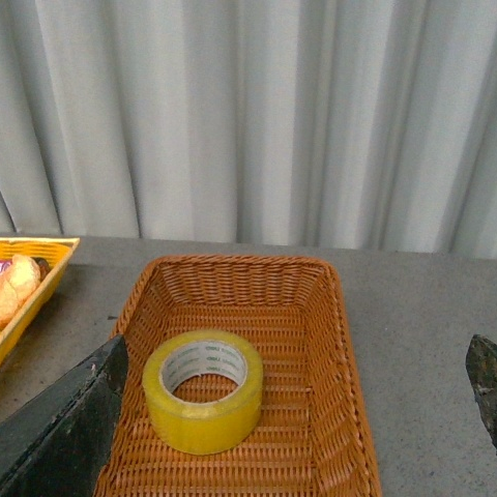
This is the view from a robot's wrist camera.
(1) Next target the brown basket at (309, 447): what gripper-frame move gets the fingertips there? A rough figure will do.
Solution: right: 0.04 m / down: 0.27 m / forward: 0.16 m
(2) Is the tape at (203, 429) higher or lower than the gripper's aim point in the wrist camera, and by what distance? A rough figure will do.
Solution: down: 0.23 m
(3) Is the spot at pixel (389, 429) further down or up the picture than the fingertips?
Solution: down
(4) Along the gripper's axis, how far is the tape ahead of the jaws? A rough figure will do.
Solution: 0.15 m
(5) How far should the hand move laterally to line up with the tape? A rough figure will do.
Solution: left: 0.05 m
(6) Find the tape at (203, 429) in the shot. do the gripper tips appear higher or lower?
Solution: higher
